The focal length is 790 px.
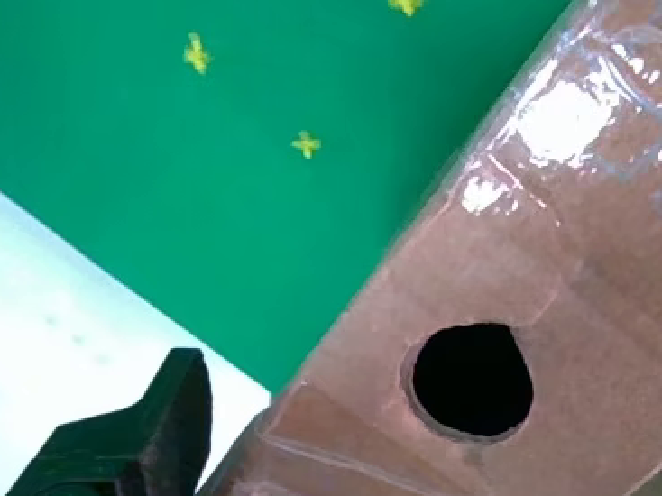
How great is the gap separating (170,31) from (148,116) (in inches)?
1.56

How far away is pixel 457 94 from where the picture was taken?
32.0 centimetres

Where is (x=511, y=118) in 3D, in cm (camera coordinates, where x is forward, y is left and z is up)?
(9.5, -2.2, 1.6)

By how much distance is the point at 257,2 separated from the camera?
0.332m

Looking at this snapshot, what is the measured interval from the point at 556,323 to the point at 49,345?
1.262 ft

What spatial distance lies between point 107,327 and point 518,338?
1.148 feet

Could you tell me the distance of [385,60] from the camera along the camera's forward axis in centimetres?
32.4

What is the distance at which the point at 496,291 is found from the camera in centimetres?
10.3

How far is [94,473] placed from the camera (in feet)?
0.363

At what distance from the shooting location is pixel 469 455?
0.366 ft

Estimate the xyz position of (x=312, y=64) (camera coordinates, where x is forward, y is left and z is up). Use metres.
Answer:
(0.334, 0.006, 0.075)

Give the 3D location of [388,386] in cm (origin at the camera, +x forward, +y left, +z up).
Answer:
(11.2, -0.8, -2.0)

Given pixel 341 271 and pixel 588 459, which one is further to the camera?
pixel 341 271

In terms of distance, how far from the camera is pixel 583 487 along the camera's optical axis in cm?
10.8

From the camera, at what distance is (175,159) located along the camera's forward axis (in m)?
0.370

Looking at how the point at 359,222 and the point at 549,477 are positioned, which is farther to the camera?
the point at 359,222

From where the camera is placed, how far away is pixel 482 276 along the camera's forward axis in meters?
0.103

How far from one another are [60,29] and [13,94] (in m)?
0.042

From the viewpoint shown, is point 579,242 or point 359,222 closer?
point 579,242

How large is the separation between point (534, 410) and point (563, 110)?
0.041 metres

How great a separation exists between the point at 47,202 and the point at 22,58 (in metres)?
0.068
